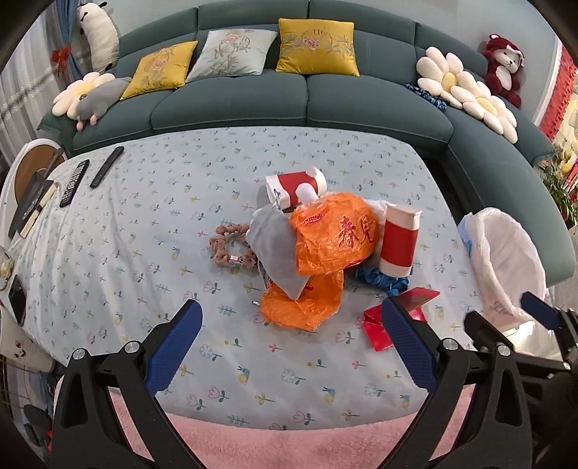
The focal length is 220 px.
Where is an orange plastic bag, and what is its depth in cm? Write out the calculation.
Position in the image: (336, 228)
Edges: (328, 196), (342, 269)
Span in pixels = sqrt((342 - 328)^2 + (269 - 196)^2) = 74 px
True span ≈ 8.0 cm
Distance = focal length * true span / span in pixels = 220 * 8.0 / 74 = 23.8 cm
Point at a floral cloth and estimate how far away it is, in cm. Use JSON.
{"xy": [107, 267], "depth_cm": 26.9}
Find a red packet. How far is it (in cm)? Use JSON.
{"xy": [414, 298], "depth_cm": 23.0}
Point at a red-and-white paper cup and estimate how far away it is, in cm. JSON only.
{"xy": [402, 219], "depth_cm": 22.1}
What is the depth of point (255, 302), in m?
0.257
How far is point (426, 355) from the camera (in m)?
0.064
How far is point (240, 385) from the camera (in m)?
0.199
